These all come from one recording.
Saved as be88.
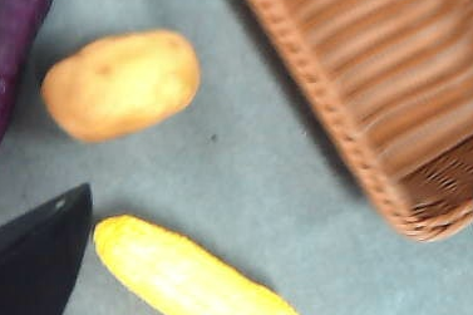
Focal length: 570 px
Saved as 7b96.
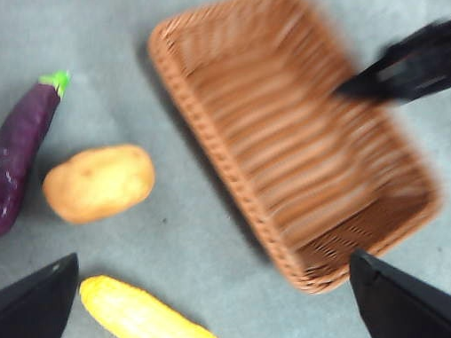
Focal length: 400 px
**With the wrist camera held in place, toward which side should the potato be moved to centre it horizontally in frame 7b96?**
Right.

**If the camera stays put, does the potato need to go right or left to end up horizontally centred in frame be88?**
Right.

